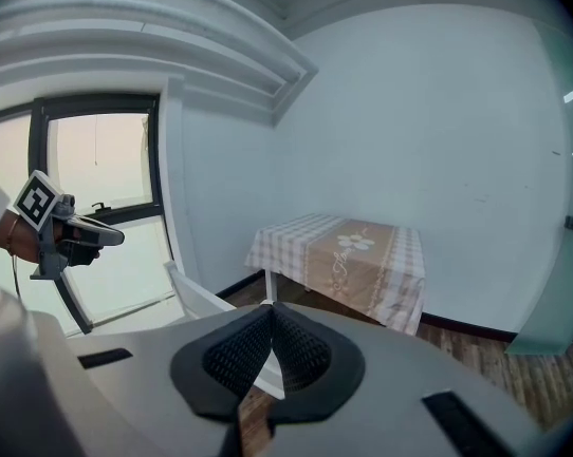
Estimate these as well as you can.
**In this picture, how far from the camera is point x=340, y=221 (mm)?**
1094 millimetres

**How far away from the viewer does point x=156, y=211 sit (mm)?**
1000 millimetres

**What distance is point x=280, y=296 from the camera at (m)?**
1.437 metres

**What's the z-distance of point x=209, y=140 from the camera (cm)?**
99.3 centimetres

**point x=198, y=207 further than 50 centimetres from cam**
yep

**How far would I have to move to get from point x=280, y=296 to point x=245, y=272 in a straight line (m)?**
0.402 metres

